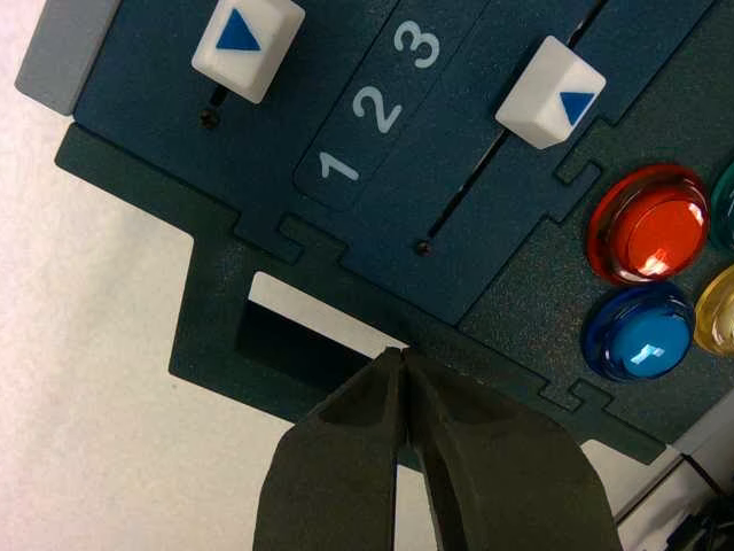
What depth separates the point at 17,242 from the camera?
7.51 inches

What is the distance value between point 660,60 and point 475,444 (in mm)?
92

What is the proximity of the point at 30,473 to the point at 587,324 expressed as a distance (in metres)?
0.260

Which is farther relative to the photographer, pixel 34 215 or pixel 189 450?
pixel 189 450

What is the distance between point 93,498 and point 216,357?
0.608 ft

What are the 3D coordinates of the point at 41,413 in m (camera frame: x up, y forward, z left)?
(-0.063, 0.226, 0.148)

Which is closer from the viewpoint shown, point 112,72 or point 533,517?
point 533,517

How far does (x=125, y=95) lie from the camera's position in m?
0.101

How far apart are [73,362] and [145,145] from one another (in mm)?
153

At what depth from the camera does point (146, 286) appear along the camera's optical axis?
0.680ft

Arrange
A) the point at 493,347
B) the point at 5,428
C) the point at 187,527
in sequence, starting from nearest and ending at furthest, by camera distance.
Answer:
the point at 493,347 → the point at 5,428 → the point at 187,527

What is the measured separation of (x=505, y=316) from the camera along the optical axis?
0.129 m

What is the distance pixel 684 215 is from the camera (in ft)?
0.373

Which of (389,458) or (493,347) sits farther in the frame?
(493,347)

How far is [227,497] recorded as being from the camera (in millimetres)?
268

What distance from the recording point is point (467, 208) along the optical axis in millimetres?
117

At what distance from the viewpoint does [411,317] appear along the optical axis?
0.126 m

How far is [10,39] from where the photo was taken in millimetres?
162

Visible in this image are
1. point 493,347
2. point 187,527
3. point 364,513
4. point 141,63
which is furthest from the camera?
point 187,527

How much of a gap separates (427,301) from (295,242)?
0.036 m

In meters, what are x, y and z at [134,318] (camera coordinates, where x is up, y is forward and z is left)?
(-0.018, 0.213, 0.099)

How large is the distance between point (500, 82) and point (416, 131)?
0.020 meters

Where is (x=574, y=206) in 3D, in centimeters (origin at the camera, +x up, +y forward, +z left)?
(1.7, 11.9, -5.0)
